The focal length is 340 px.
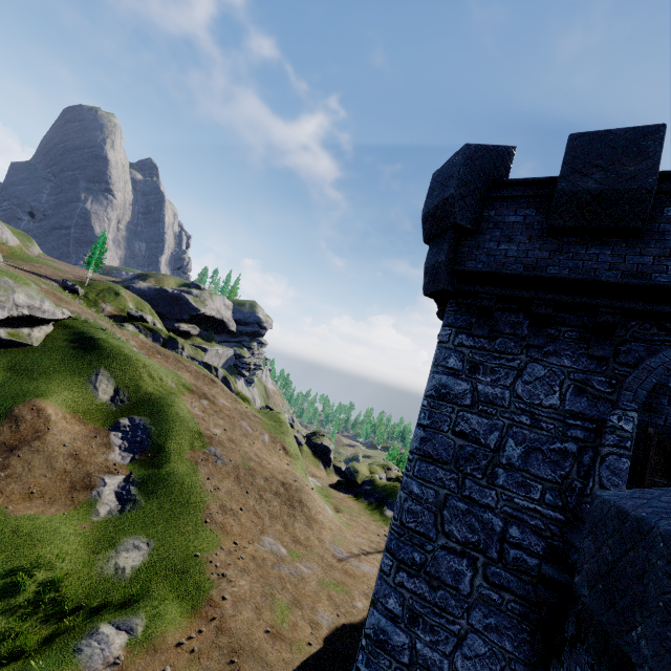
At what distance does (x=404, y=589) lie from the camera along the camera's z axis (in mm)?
6590

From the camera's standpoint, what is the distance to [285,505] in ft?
85.3

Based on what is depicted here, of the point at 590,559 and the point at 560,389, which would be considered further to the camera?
the point at 560,389

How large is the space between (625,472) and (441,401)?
3.06 m

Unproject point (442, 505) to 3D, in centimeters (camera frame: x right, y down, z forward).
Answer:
(212, 336, 662)

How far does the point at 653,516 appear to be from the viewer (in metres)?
3.26

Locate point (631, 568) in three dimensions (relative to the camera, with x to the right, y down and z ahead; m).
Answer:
(2.85, 2.24, 3.22)

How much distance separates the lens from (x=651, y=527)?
10.2ft

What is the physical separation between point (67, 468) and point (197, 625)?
1499 cm

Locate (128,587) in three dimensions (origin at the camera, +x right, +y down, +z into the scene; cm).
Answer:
(-992, 1208, 1608)

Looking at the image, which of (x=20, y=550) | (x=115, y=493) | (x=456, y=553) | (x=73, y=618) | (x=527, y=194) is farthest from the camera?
(x=115, y=493)

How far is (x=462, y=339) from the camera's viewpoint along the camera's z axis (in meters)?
7.22

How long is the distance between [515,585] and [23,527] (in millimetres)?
22596

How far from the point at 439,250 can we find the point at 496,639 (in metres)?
7.32

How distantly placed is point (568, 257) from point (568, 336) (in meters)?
1.46

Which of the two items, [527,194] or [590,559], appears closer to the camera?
[590,559]

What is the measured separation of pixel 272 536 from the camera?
2253 centimetres

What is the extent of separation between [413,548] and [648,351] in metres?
5.57

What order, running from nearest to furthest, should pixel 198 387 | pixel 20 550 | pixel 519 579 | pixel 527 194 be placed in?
pixel 519 579, pixel 527 194, pixel 20 550, pixel 198 387

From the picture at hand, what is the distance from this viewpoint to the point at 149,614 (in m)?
14.3

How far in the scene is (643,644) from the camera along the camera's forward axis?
113 inches

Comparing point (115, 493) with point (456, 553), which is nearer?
point (456, 553)

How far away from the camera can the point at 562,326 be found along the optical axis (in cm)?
640
